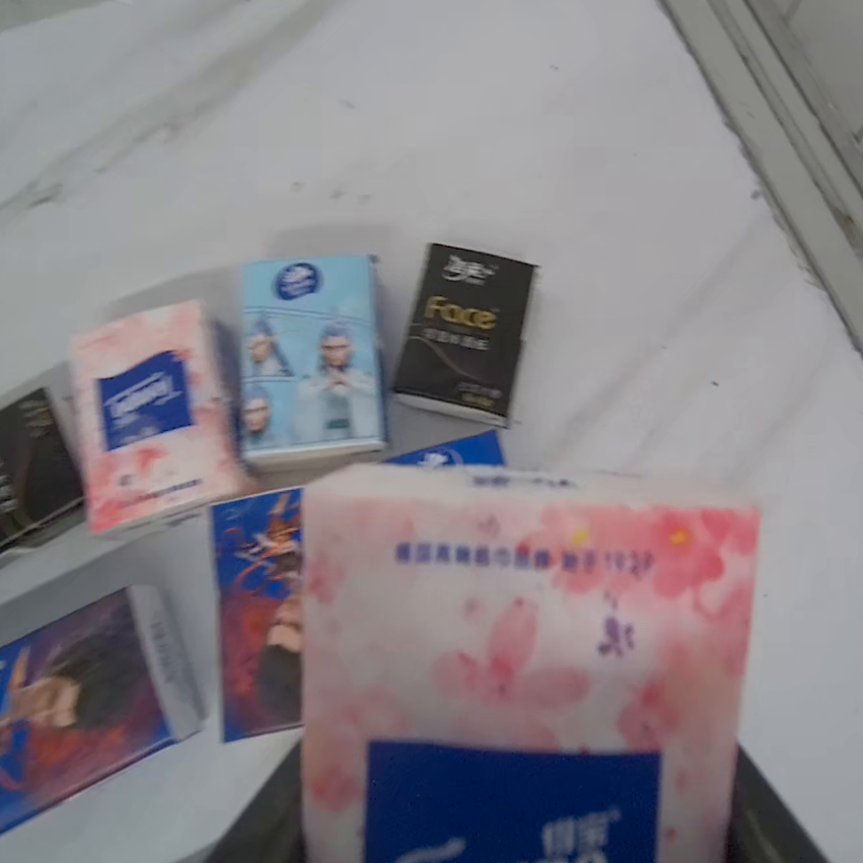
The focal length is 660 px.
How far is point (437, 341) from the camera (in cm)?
26.3
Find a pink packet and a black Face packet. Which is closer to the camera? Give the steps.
Pink packet: at (526, 611), depth ≈ 6.8 cm
Black Face packet: at (460, 356), depth ≈ 26.1 cm
Compare the depths: 6.8 < 26.1
Answer: pink packet
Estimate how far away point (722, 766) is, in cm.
7.2
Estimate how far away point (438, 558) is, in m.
0.068
